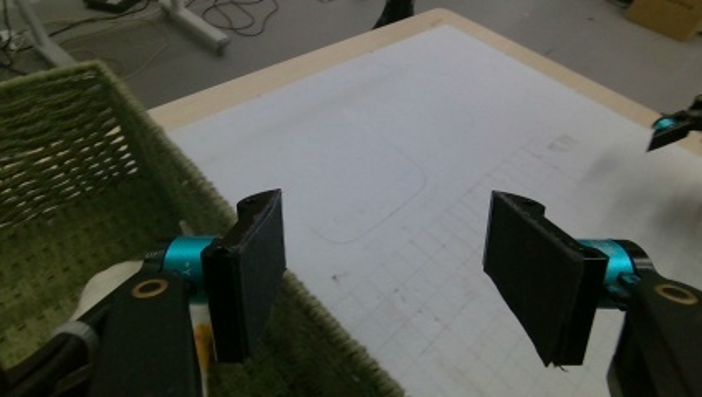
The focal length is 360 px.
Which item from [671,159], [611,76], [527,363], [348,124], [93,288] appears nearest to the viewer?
[93,288]

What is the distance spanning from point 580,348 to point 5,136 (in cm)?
33.9

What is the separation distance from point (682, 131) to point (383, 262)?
1.093 feet

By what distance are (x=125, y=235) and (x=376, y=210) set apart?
0.22 meters

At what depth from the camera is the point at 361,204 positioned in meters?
0.35

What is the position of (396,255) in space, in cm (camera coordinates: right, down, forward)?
(4.0, 5.1, 32.1)

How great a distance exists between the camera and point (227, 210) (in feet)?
0.61

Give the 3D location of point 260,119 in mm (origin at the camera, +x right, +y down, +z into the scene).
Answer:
(-105, -91, 417)

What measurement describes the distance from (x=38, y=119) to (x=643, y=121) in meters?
0.71

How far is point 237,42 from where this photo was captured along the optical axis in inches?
68.01

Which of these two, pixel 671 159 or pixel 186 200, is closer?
pixel 186 200

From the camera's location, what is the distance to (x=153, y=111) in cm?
42.6

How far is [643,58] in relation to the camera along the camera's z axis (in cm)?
210.3

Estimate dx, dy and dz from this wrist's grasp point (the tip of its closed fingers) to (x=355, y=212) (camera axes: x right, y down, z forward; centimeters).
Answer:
(-0.6, 0.6, 23.3)

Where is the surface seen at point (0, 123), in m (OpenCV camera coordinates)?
(-0.234, -0.050, 0.239)

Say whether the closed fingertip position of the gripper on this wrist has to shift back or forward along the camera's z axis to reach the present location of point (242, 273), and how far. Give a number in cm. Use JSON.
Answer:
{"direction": "back", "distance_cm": 4.2}

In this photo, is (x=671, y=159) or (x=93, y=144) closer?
(x=93, y=144)

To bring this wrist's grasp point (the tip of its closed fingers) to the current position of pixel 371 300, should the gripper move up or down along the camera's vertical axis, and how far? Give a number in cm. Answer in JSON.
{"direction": "down", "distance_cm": 7.5}

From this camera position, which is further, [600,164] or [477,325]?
[600,164]

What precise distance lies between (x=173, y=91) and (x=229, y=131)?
4.086 ft

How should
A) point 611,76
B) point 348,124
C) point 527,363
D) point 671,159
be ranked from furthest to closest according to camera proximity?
point 611,76 → point 671,159 → point 348,124 → point 527,363

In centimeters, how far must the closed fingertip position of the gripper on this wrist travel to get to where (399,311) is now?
19.6

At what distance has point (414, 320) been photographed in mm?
286

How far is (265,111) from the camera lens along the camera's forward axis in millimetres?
428

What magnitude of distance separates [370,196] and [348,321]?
130 mm

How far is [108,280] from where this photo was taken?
243 millimetres

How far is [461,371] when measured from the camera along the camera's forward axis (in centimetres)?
26.5
